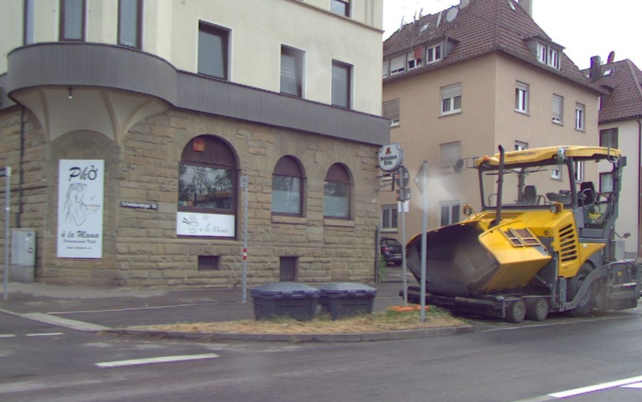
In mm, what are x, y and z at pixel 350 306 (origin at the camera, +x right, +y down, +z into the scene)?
(529, 1884, 10482)

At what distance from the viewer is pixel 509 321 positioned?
11.4 meters

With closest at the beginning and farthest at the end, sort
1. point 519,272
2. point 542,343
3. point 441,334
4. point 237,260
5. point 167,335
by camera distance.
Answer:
point 167,335, point 542,343, point 441,334, point 519,272, point 237,260

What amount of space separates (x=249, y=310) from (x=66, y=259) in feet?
20.5

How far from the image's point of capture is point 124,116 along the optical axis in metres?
14.9

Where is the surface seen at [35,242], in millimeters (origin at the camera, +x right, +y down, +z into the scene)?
(-7862, 1062, 14693)

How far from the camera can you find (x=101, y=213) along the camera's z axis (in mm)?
14600

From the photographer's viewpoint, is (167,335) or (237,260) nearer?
(167,335)

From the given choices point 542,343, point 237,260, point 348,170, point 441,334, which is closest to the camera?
point 542,343

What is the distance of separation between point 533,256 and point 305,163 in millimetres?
8933

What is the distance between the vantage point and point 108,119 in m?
14.7

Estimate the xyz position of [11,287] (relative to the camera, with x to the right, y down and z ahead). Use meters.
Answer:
(-7.62, 2.03, 13.01)

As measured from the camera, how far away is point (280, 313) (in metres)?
9.62

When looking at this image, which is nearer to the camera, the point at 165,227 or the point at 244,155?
the point at 165,227

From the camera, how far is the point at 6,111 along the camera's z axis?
639 inches

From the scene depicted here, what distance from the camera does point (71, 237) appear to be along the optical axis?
14.5m

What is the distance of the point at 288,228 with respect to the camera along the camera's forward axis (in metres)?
18.8

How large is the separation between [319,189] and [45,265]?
926 centimetres

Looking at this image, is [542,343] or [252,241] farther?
[252,241]

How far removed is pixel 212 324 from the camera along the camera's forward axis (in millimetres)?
8782

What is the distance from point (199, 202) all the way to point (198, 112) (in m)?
2.57

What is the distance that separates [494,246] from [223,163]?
8975mm

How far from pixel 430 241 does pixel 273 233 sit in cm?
614
